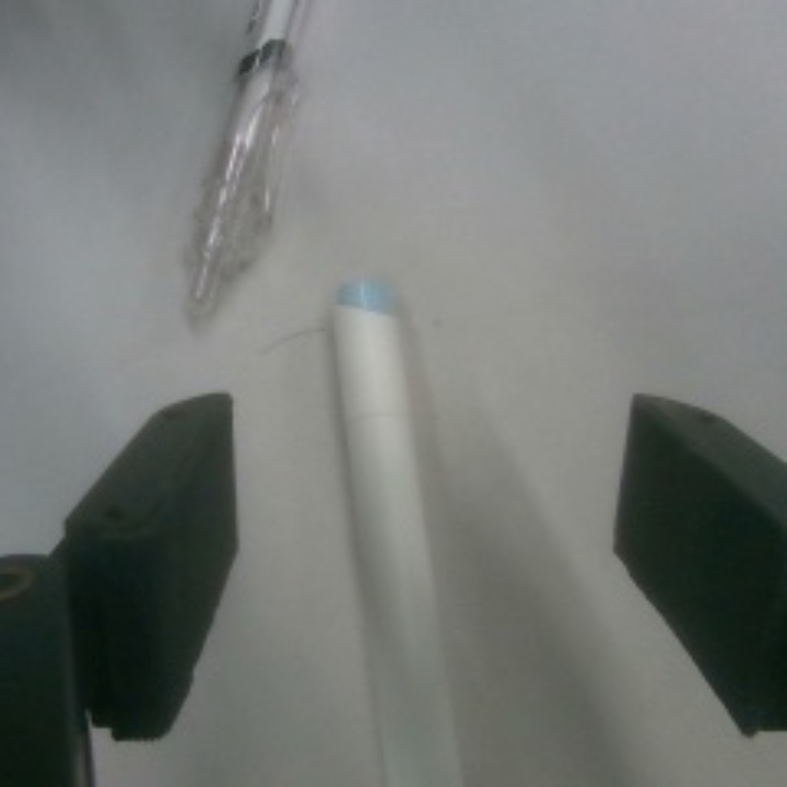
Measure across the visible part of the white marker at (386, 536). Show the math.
Actual span ~ 1.3 cm
Edge pixels: (355, 541), (423, 531)
Apparent span = sqrt((423 - 355)**2 + (541 - 531)**2) = 69 px
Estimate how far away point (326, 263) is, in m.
0.155
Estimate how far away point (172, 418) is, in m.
0.092
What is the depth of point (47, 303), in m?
0.156
